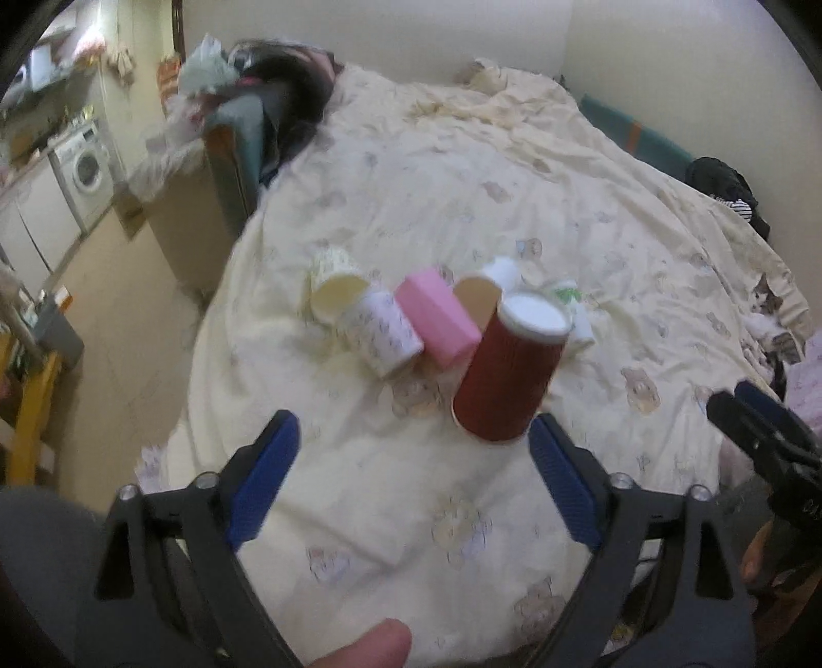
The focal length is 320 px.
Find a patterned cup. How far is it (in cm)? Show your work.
Location: (375, 326)
Opposite edges: (356, 302), (406, 364)
Span in pixels = √((406 - 356)² + (364 - 302)²) = 80 px
Physical span ≈ 7.4 cm
Distance = focal length × physical span / span in pixels = 320 × 7.4 / 80 = 29.6 cm
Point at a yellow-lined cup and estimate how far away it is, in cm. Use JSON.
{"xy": [338, 281], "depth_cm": 31.9}
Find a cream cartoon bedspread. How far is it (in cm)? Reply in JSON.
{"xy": [395, 516], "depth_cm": 21.2}
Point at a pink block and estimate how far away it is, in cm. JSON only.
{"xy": [449, 335], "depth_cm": 31.0}
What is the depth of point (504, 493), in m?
0.246
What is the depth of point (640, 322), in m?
0.393
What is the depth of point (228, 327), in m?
0.284
